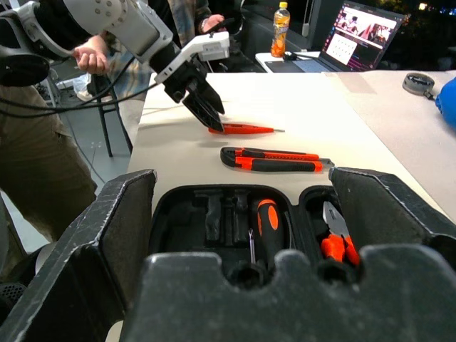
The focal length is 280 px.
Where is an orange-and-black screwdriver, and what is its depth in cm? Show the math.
Location: (271, 231)
Edges: (260, 235), (283, 229)
Size in pixels = sqrt((283 - 260)^2 + (235 - 229)^2) = 24 px
Real size: about 2.4 cm
Distance = focal length * real size / size in pixels = 280 * 2.4 / 24 = 28.0 cm
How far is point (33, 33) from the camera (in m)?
0.309
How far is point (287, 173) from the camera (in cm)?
36.5
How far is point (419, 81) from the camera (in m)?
0.567
